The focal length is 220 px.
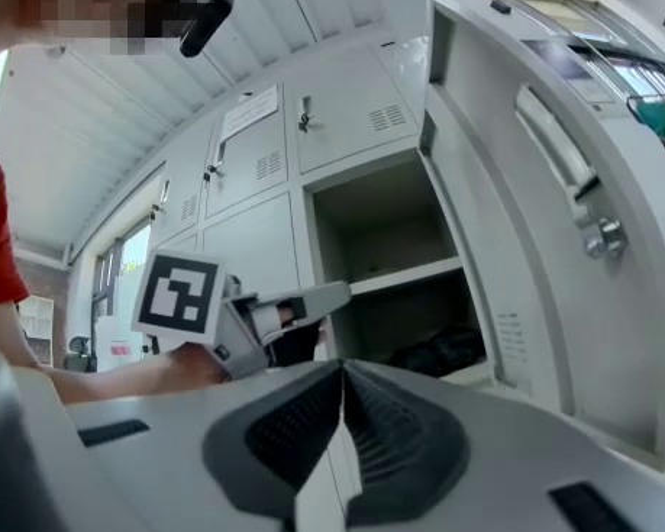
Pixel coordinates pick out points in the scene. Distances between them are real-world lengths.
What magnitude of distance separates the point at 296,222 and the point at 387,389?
1.221ft

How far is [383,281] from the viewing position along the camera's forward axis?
398mm

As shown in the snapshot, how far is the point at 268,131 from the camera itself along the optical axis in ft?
1.677

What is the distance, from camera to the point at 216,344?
14.7 cm

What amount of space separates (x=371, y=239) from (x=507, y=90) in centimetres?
62.5

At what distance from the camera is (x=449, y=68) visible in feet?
0.602

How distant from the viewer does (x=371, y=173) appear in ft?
1.346

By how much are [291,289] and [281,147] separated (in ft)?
1.123

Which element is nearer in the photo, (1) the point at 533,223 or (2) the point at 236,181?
(1) the point at 533,223

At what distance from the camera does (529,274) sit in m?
0.154

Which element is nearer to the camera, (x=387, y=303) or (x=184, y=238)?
(x=184, y=238)

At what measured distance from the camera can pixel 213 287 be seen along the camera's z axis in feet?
0.501

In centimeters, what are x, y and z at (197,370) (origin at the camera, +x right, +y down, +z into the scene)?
(-11.1, 8.7, 15.9)

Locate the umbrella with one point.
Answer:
(438, 351)

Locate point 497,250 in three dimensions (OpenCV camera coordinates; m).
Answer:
(0.192, -0.016, 0.215)

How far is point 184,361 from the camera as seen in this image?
159 millimetres

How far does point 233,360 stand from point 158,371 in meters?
0.080

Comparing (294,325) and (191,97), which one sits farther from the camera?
(191,97)
